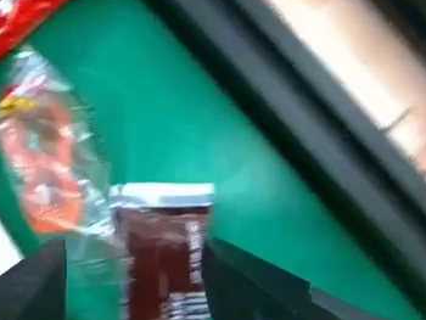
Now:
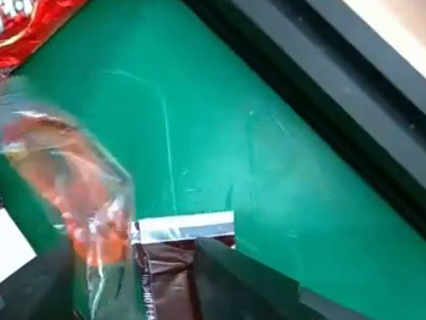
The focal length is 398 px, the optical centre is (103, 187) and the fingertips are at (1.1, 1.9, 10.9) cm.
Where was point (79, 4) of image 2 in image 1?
[55, 7]
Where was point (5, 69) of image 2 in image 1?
out of view
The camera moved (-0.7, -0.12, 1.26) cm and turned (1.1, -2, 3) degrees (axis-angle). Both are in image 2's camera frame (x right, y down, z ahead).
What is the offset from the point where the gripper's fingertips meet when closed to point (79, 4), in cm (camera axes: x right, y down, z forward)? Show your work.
Same point in image 1: (55, 7)
Lens distortion: small
Without the rotation = (55, 7) rotated by (-1.1, 2, -3) degrees = (60, 19)
Shift in x = 60 - 79 = -19 px
Pixels from centre = 60 - 103 = -43 px
Depth = (focal length × move right - pixels from centre × move ahead) / shift = (398 × (-0.7) - (-43) × 1.26) / (-19) = (-278.6 - (-54.18)) / (-19) = -224.42 / (-19) = 11.8 cm
Right of the camera = (x - centre x) × depth / focal length = (79 - 103) × 11.8 / 398 = -0.7 cm
Down from the camera = (y - centre y) × depth / focal length = (4 - 187) × 11.8 / 398 = -5.4 cm
Offset = (right, down, depth) - fingertips = (-0.7, -5.4, 11.8) - (1.1, 1.9, 10.9) = (-1.8, -7.3, 0.9) cm
Would closing now pinch that exact spot? no
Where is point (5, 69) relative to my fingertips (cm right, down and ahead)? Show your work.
Same point in image 1: out of view, so can't triangulate
Estimated depth ≈ 11.3 cm
Right of the camera = (x - centre x) × depth / focal length = (5 - 103) × 11.3 / 398 = -2.8 cm
Down from the camera = (y - centre y) × depth / focal length = (69 - 187) × 11.3 / 398 = -3.4 cm
Offset = (right, down, depth) - fingertips = (-2.8, -3.4, 11.3) - (1.1, 1.9, 10.9) = (-3.9, -5.3, 0.4) cm
Would closing now pinch that exact spot? no
